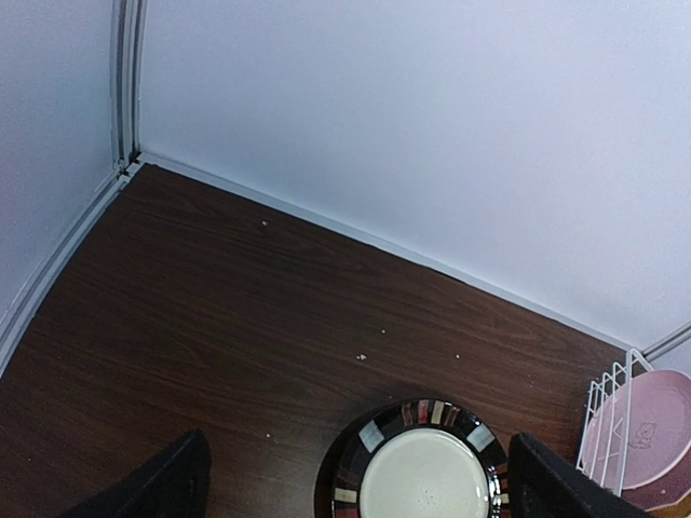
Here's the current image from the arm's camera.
Depth-wise, along the approach, the black-rimmed plate @ (425,459) lies in front of the fingers by 17.1 cm.
Measured in the wrist cam image, the black-rimmed plate @ (425,459)'s vertical distance from the end effector's aim line is 24.0 cm down.
The black-rimmed plate @ (425,459) is positioned to the gripper's right.
